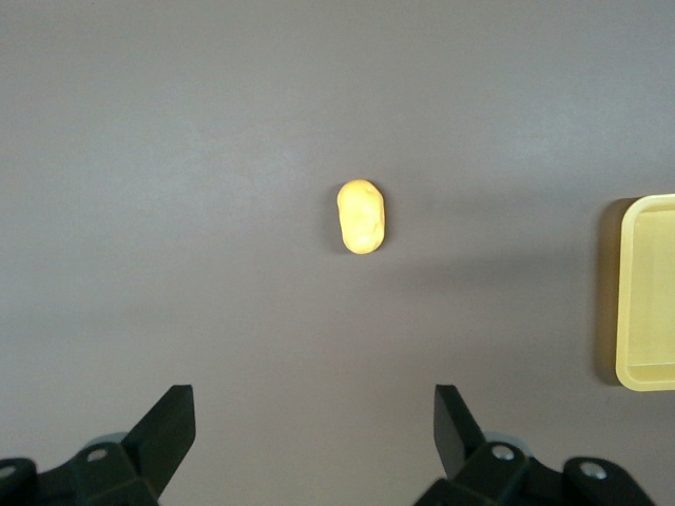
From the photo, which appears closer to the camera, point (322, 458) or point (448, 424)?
point (448, 424)

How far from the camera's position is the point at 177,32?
0.52 metres

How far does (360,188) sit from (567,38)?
1.034ft

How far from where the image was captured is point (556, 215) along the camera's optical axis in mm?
533

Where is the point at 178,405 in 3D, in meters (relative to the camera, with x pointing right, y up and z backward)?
(-0.055, -0.050, -0.137)

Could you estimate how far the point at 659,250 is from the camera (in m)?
0.53

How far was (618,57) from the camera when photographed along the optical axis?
0.50 m

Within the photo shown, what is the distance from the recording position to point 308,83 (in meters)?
0.52

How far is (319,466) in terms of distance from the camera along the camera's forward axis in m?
0.61

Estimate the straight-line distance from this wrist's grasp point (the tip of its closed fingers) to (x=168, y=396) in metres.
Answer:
0.06

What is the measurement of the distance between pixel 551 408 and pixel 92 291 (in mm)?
678

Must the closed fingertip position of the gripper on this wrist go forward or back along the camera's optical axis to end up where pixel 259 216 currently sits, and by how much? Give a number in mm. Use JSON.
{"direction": "forward", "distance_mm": 391}

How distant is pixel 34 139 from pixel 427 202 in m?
0.54

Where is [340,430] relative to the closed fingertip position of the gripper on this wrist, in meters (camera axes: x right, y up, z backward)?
(0.009, -0.192, -0.434)

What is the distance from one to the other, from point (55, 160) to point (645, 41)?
2.545 ft

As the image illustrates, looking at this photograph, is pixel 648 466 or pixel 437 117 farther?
pixel 648 466

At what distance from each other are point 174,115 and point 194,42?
9.5cm

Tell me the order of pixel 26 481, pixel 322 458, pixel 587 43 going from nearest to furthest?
pixel 26 481, pixel 587 43, pixel 322 458

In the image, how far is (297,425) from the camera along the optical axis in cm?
60.1

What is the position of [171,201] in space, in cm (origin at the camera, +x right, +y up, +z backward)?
(-23.2, 7.6, -55.8)

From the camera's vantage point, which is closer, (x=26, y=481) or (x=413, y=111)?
(x=26, y=481)

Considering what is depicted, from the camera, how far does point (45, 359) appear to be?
60.7 cm

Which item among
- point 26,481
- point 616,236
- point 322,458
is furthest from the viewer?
point 322,458

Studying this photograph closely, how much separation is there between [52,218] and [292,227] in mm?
342

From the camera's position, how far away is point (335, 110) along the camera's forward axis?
1.728 feet

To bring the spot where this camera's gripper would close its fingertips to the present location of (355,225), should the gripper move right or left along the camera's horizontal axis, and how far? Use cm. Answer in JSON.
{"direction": "right", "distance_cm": 2.9}

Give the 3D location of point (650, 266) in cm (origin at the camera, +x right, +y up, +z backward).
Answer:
(40.8, -1.1, -53.4)
